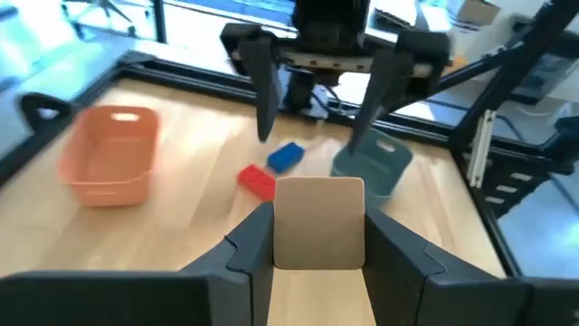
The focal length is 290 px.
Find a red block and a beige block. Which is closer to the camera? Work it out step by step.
Red block: at (254, 179), depth ≈ 44.8 cm
Beige block: at (318, 203), depth ≈ 9.7 cm
Comparison: 9.7 < 44.8
Answer: beige block
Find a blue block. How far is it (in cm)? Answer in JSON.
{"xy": [286, 157], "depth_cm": 50.4}
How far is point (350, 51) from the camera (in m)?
0.25
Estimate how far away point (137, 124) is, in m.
0.47
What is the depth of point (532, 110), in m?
2.84
